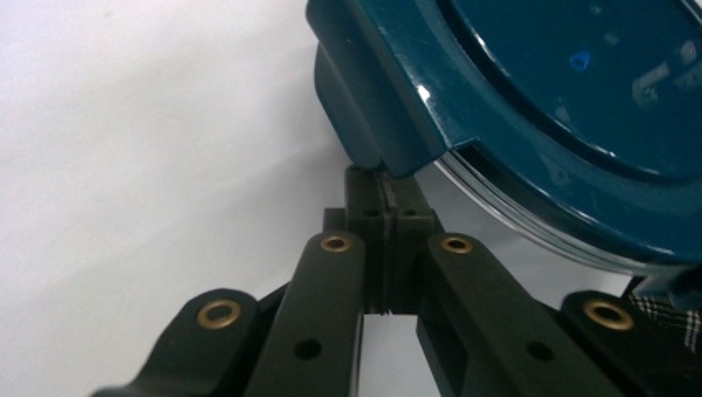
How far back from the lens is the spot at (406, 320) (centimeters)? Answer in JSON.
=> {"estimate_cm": 12}
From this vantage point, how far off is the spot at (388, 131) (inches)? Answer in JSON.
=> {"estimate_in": 3}
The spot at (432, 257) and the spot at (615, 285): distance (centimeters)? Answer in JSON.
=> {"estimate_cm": 14}
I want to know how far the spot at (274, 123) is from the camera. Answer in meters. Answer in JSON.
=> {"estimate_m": 0.14}
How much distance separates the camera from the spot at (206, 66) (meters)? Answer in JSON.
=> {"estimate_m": 0.13}
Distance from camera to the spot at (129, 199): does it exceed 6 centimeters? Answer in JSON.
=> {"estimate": true}
